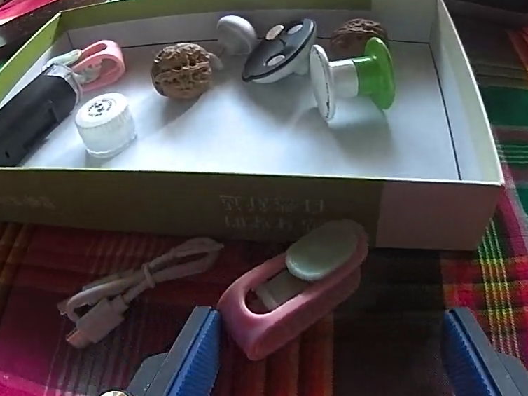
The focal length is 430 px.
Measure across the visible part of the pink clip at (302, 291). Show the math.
Physical size: about 2.2 cm
Opposite edges: (280, 255), (319, 319)
Size in pixels = sqrt((319 - 280)^2 + (319 - 255)^2) = 75 px
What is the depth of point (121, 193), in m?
0.13
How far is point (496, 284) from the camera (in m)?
0.14
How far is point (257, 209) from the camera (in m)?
0.14
